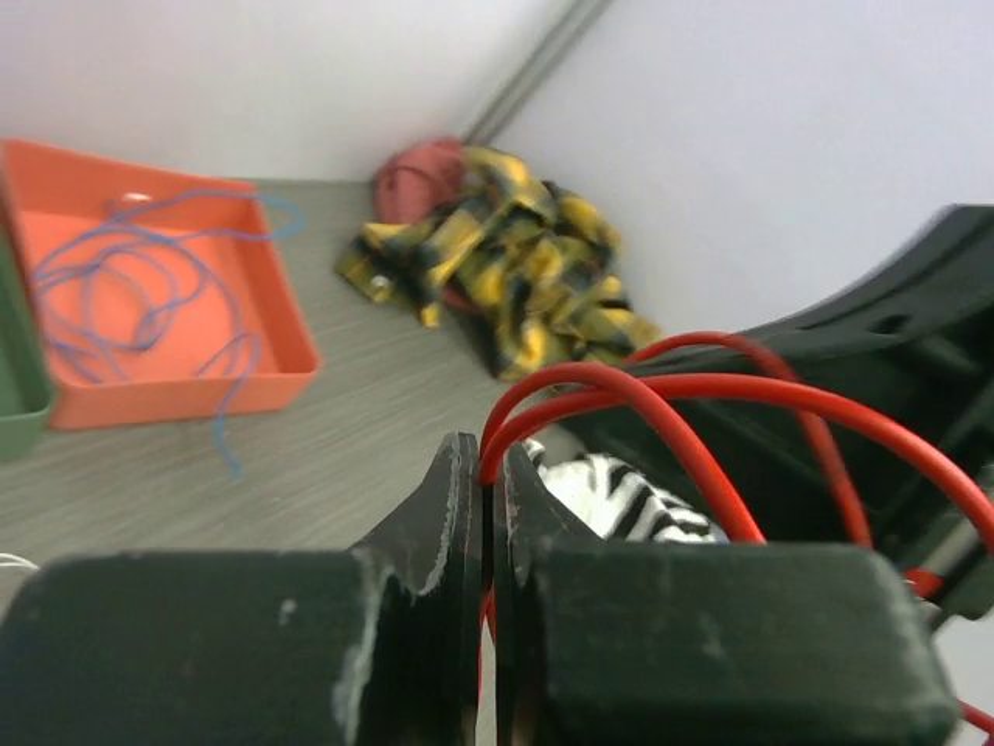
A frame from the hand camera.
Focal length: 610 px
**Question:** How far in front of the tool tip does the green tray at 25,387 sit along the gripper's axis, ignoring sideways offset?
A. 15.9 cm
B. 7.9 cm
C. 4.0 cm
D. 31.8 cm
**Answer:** A. 15.9 cm

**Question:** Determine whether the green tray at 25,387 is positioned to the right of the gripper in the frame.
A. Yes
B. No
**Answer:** B. No

